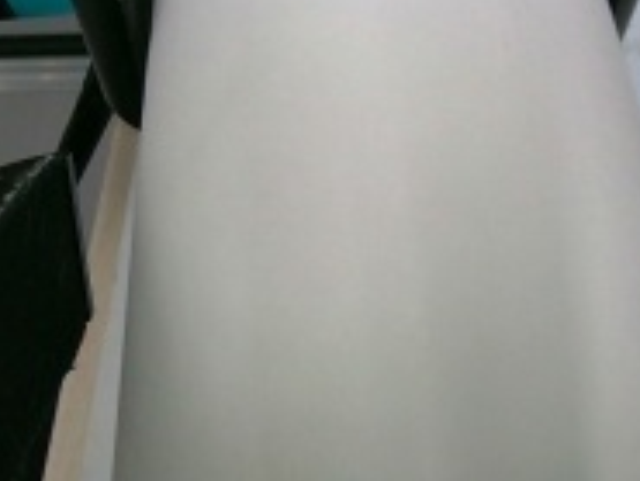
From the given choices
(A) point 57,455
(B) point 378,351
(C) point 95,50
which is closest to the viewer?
(B) point 378,351

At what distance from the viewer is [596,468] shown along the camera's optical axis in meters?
0.064

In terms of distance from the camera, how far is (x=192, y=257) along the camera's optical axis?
0.074 m

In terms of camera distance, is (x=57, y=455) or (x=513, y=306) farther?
(x=57, y=455)

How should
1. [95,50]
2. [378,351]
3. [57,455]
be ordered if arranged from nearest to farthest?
[378,351], [95,50], [57,455]

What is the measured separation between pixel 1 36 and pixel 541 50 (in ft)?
5.489

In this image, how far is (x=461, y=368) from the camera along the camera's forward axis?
0.218 ft

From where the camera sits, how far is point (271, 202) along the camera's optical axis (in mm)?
71

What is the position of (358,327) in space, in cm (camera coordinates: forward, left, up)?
(6.8, -0.3, -0.8)

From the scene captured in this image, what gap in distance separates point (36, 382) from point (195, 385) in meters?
0.026

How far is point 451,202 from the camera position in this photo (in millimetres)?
70

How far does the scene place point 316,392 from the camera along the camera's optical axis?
0.221 feet

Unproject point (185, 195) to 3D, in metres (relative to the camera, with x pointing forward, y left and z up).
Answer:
(0.076, 0.014, 0.005)

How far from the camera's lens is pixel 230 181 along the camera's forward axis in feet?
0.240

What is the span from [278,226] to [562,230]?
27 mm

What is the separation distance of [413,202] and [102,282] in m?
0.236

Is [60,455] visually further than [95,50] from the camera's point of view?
Yes

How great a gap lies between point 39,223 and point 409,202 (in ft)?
0.158

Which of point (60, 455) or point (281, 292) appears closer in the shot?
point (281, 292)

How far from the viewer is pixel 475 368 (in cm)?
6.7

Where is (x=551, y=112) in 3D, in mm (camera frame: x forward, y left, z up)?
(74, -23, 13)

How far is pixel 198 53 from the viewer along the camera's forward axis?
78 millimetres
